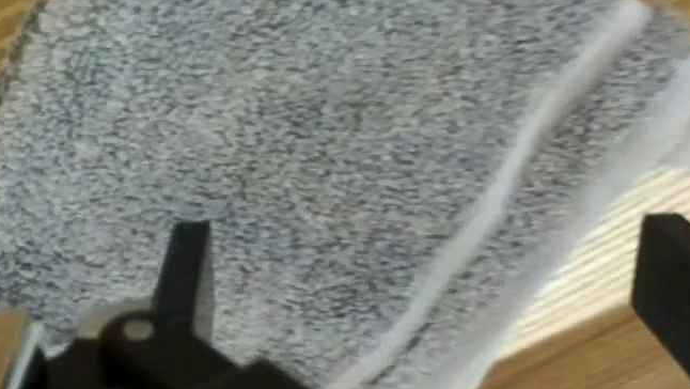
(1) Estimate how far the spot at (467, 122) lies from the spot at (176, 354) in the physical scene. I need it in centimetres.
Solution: Around 14.1 centimeters.
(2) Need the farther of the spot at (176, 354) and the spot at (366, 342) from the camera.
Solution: The spot at (366, 342).
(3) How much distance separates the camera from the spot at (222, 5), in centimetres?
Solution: Around 21.3 centimeters.
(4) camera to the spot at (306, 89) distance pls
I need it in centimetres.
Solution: Around 22.1 centimeters.
